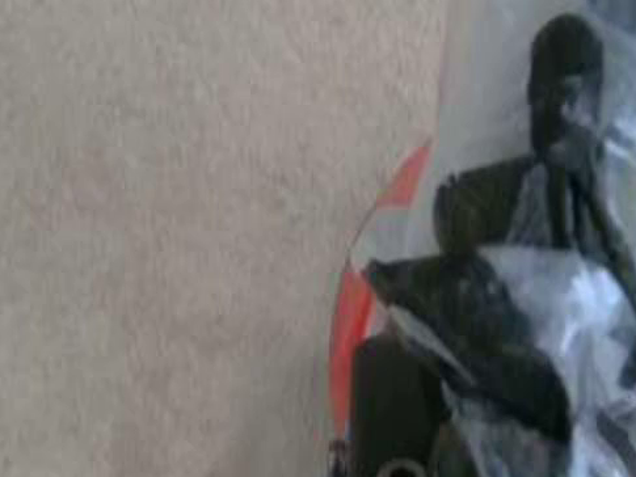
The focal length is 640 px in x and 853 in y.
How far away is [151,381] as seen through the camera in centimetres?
39.4

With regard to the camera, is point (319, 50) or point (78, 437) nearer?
point (78, 437)

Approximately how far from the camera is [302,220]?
427 millimetres

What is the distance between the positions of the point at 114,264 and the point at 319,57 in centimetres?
16.7

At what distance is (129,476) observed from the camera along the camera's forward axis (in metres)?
0.384

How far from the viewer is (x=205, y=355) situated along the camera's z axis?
1.322ft

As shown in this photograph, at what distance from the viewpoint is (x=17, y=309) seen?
1.211 feet

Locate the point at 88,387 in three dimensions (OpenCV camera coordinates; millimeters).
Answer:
(-134, 66, 381)

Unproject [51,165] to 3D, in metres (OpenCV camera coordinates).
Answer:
(-0.151, -0.030, 0.382)

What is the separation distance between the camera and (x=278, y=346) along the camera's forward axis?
0.415 m

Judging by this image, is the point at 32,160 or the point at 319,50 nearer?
the point at 32,160

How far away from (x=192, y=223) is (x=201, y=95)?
61 millimetres

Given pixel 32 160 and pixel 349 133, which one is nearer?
pixel 32 160

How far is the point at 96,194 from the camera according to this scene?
390 mm

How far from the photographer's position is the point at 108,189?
0.392m

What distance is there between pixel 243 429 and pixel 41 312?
0.128 metres

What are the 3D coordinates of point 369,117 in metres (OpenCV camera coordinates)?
(0.036, -0.062, 0.446)

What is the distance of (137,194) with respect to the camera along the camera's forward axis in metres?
0.399

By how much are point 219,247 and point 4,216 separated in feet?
0.393

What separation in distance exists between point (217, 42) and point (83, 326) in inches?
6.16

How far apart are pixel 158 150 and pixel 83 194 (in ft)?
0.158
